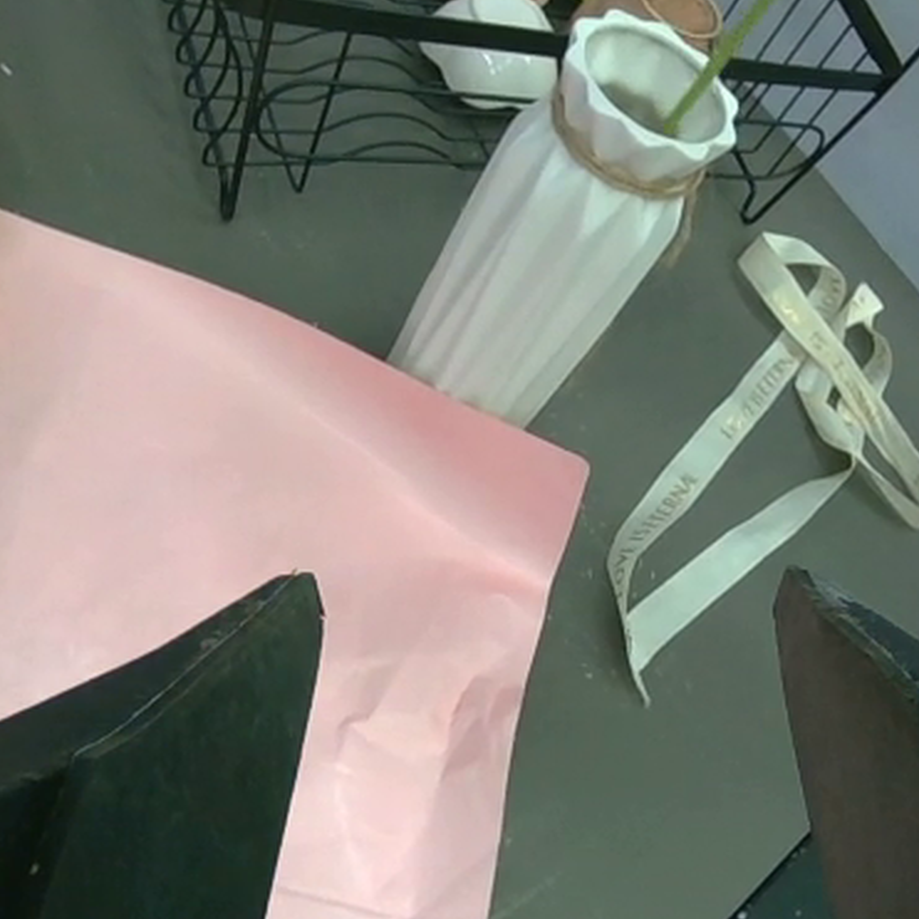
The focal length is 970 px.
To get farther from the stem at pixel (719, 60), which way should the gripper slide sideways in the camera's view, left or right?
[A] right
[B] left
B

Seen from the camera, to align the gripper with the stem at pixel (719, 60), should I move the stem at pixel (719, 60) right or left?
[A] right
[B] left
B

